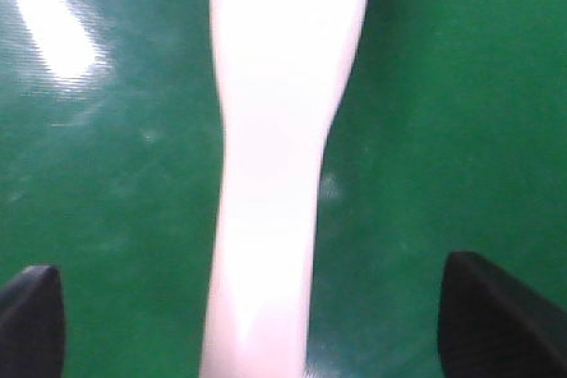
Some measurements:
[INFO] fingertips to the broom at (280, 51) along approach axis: 42 millimetres
